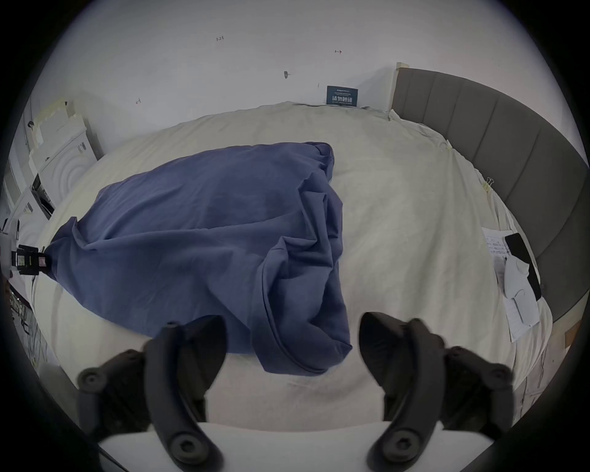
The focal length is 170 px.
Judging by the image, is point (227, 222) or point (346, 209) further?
point (346, 209)

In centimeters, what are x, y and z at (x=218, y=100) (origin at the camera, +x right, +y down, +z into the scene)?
(-43.4, -77.6, 73.1)

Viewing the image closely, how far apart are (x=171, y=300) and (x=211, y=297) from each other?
1.89 inches

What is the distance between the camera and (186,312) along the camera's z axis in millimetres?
171

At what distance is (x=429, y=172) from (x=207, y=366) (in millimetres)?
439

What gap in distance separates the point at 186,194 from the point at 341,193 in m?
0.244

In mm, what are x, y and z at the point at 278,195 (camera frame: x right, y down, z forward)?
(-21, -51, 213)

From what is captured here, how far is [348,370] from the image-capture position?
0.113 metres

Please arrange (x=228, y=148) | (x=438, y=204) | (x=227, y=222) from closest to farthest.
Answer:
(x=227, y=222), (x=438, y=204), (x=228, y=148)

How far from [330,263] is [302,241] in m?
0.035

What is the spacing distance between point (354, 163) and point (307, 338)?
287 millimetres

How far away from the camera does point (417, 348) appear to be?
0.202ft

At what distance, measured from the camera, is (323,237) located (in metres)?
0.166

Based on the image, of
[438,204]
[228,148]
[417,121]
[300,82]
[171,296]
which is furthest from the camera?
[300,82]

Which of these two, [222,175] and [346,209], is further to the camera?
[222,175]

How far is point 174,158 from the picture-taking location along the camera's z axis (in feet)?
1.153

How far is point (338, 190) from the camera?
24.5 centimetres

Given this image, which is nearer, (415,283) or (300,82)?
(415,283)

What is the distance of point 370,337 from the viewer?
0.108m

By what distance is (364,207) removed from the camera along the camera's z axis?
222 millimetres

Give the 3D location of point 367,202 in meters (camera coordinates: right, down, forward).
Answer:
(0.101, -0.048, 0.228)

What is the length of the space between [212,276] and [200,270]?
2.1cm

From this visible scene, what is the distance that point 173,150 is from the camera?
393mm
